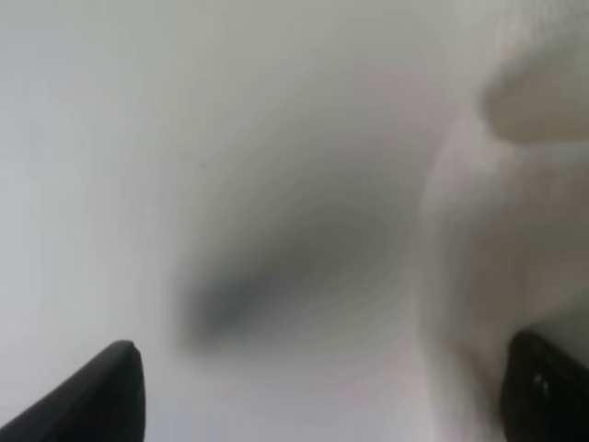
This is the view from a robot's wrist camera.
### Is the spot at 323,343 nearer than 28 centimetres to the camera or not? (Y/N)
Y

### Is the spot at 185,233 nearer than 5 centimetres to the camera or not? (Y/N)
N

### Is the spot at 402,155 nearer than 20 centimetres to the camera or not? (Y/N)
Y

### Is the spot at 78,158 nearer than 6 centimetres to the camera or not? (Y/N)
N

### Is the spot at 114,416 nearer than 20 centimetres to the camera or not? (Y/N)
Y

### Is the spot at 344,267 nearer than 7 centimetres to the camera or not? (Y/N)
N

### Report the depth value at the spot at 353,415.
approximately 14.3 centimetres

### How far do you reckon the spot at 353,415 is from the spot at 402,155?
approximately 6.8 centimetres

